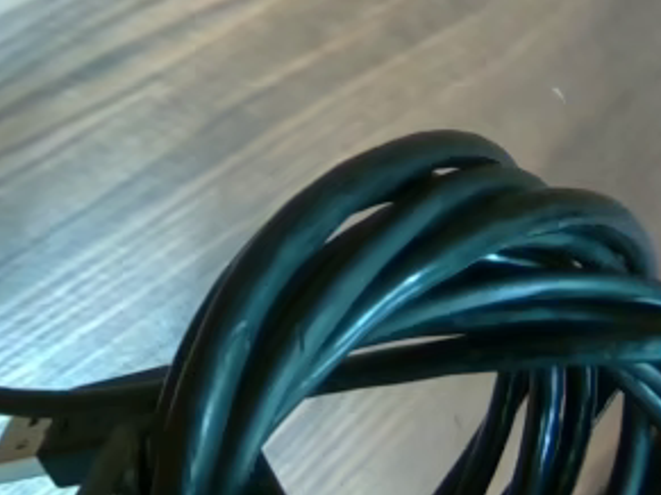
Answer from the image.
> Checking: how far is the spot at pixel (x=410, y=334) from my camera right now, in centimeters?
roughly 9.6 cm
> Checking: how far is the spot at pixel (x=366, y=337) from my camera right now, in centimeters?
roughly 9.1 cm
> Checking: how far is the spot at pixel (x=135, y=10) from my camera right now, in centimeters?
roughly 19.2 cm
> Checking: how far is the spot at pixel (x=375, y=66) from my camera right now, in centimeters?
roughly 25.0 cm
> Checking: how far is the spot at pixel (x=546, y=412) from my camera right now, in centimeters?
roughly 12.1 cm
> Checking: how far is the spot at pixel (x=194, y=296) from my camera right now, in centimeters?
roughly 23.1 cm
